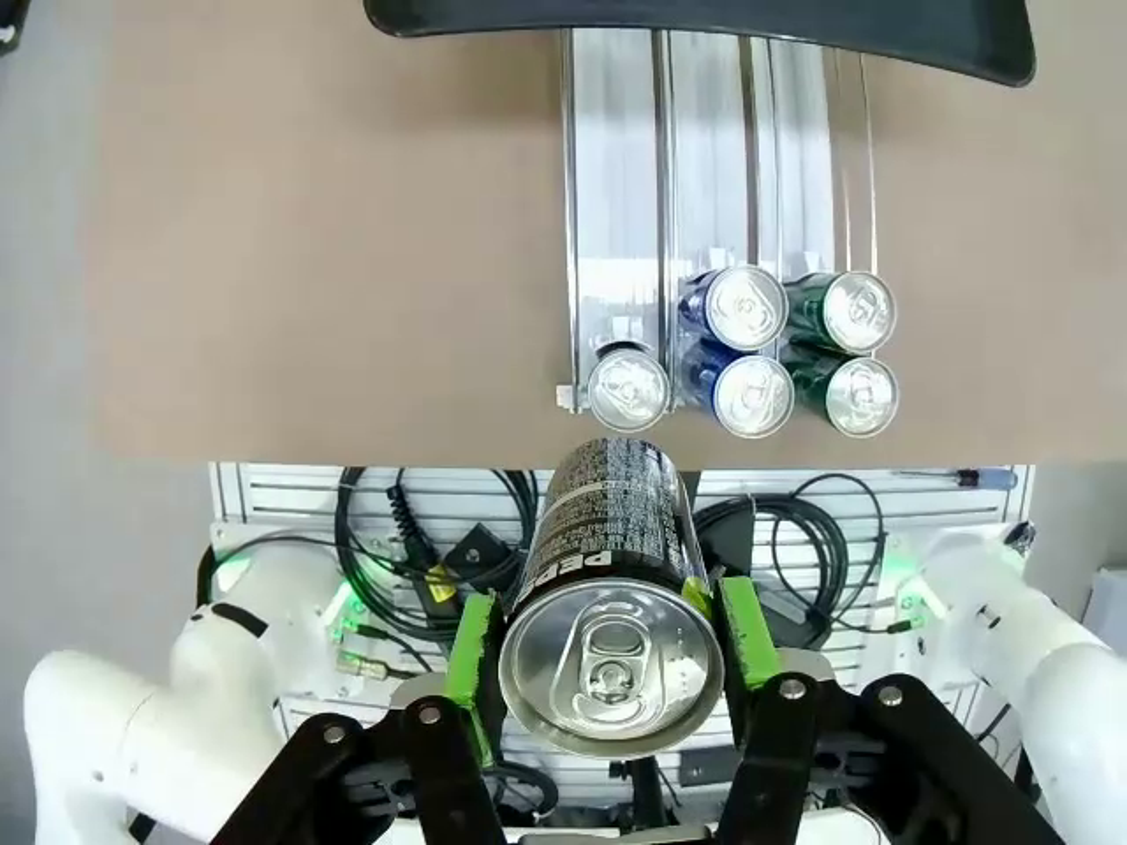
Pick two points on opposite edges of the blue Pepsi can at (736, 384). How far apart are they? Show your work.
Real span ≈ 4.6 cm
Edges: (725, 427), (745, 354)
Apparent span = √((745 - 725)² + (427 - 354)²) = 76 px
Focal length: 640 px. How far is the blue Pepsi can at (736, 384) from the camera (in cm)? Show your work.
Depth = focal length · real span / apparent span = 640 · 4.6 / 76 = 38.7 cm
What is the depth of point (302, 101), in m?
0.479
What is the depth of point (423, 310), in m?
0.516
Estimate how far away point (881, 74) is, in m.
0.454
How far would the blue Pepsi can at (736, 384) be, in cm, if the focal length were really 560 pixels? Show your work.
Depth = focal length · real span / apparent span = 560 · 4.6 / 76 = 33.9 cm
